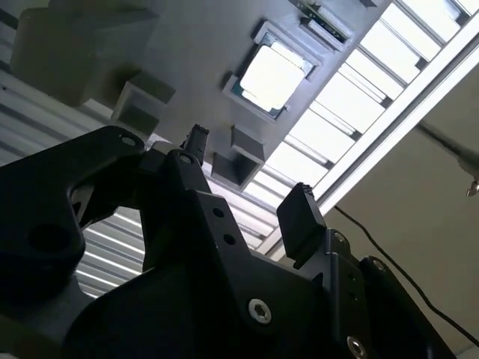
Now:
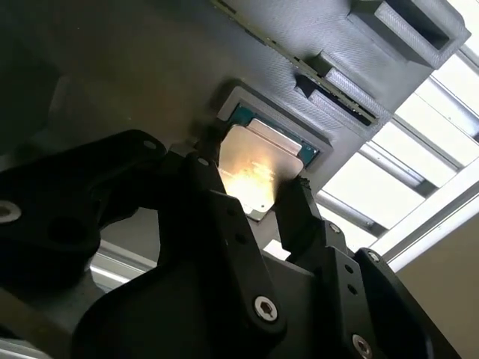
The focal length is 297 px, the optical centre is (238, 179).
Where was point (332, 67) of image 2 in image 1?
[321, 5]
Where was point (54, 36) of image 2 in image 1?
out of view
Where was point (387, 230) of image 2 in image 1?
[362, 135]
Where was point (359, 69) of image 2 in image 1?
[338, 12]
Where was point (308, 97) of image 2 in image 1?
[307, 27]
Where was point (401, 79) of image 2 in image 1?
[364, 19]
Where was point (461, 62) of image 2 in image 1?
[401, 10]
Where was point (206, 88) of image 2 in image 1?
[247, 25]
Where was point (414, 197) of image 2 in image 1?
[379, 107]
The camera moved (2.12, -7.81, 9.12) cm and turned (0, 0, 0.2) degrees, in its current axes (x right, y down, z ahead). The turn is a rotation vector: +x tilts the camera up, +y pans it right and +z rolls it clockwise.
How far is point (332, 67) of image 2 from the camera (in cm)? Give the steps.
Match in image 1: (321, 5)
Lens distortion: small
With the camera's turn undone = (321, 5) rotated by (0, 0, -0.2) degrees = (320, 5)
Disparity in y = 5 - 67 = -62 px
Pixels from centre = 5 - 179 = -174 px
Depth = (focal length · move down - pixels from centre · move ahead) / disparity = (297 · (-7.81) - (-174) · 9.12) / (-62) = (-2319.57 - (-1586.88)) / (-62) = -732.69 / (-62) = 11.8 cm
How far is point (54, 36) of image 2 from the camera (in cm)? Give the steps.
Match in image 1: out of view, so can't triangulate
Depth by eye ≈ 12.7 cm
